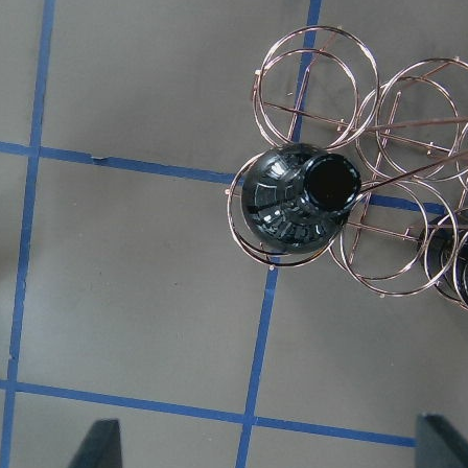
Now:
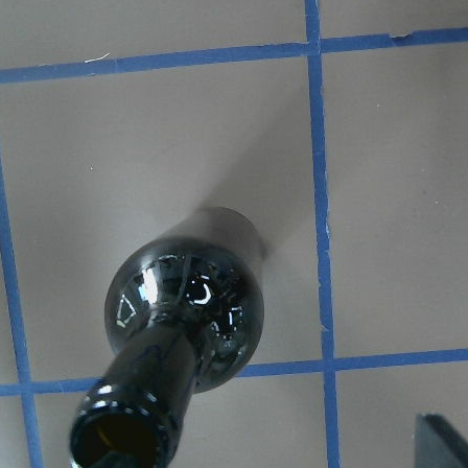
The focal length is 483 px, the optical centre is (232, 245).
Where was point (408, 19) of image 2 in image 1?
[106, 147]
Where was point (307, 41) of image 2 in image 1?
[30, 145]
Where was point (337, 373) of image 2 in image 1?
[17, 393]
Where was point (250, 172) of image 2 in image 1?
out of view
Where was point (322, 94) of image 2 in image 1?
[35, 186]
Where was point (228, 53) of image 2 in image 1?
out of view
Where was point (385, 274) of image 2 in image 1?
[63, 327]
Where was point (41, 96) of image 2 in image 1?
out of view
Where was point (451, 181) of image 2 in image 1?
[121, 270]
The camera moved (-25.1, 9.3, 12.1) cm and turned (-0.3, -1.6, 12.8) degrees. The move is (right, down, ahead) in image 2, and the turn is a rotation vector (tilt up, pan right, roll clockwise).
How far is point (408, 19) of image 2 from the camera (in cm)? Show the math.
Same point in image 1: (106, 147)
Lens distortion: small
Without the rotation = (106, 147) rotated by (0.3, 1.6, -12.8) degrees = (101, 174)
Shift in x = 101 - 408 = -307 px
Pixels from centre = 101 - 232 = -131 px
Depth = (focal length · move right - pixels from centre · move ahead) / shift = (483 · (-25.1) - (-131) · 12.1) / (-307) = (-12123.3 - (-1585.1)) / (-307) = -10538.2 / (-307) = 34.3 cm
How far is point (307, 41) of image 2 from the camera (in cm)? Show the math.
Same point in image 1: (30, 145)
Lens distortion: small
Without the rotation = (30, 145) rotated by (0.3, 1.6, -12.8) degrees = (28, 189)
Shift in x = 28 - 307 = -279 px
Pixels from centre = 28 - 232 = -204 px
Depth = (focal length · move right - pixels from centre · move ahead) / shift = (483 · (-25.1) - (-204) · 12.1) / (-279) = (-12123.3 - (-2468.4)) / (-279) = -9654.9 / (-279) = 34.6 cm
